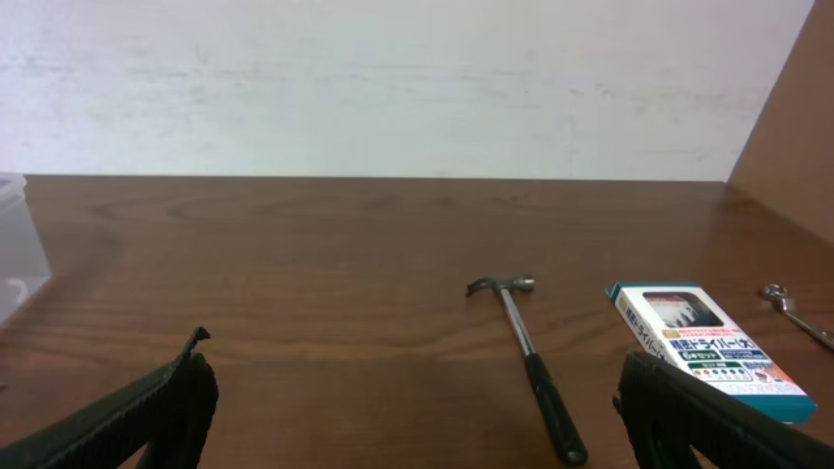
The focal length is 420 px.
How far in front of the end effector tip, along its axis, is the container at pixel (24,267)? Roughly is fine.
9in
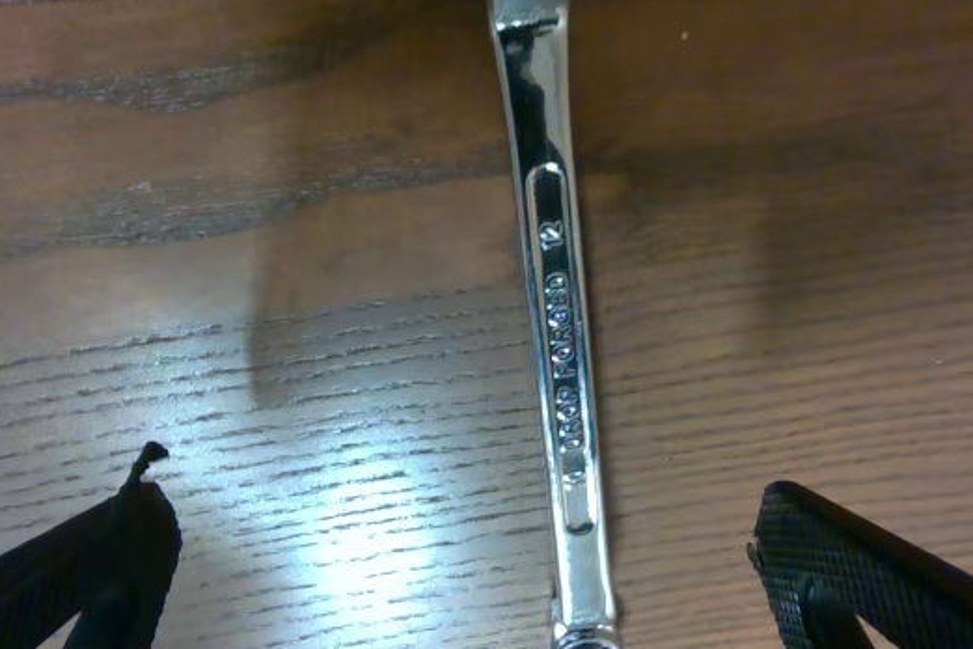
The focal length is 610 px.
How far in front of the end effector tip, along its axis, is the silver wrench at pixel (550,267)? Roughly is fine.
1in
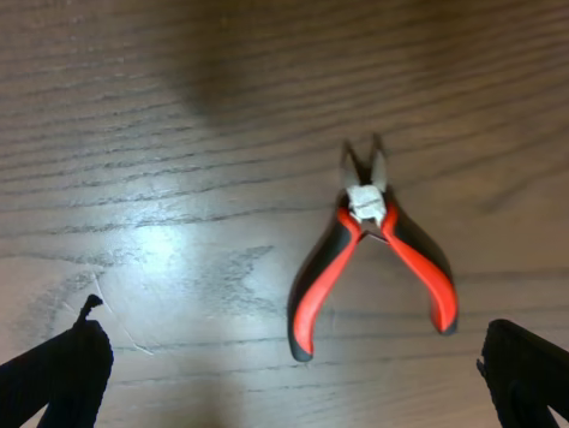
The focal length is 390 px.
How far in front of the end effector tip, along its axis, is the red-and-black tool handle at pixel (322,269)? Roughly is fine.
3in
